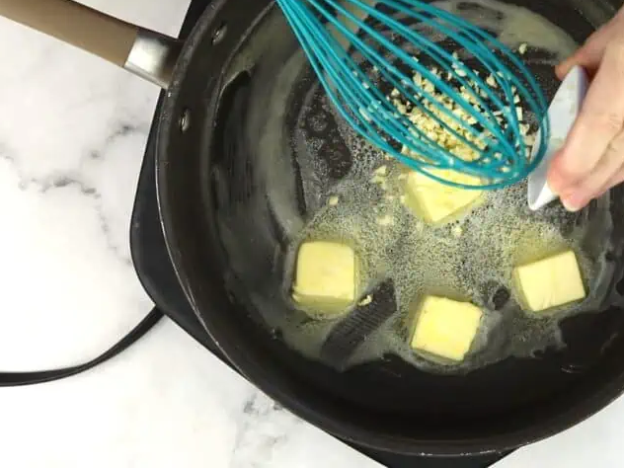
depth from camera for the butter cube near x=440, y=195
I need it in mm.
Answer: roughly 583 millimeters
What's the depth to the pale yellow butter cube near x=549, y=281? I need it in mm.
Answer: roughly 580 millimeters
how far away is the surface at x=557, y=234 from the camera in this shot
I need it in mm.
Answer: roughly 602 millimeters
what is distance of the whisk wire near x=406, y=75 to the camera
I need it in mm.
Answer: roughly 606 millimeters
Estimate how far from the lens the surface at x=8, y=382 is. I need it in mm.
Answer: roughly 582 millimeters
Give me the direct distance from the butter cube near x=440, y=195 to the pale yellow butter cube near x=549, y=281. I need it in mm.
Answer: roughly 72 millimeters
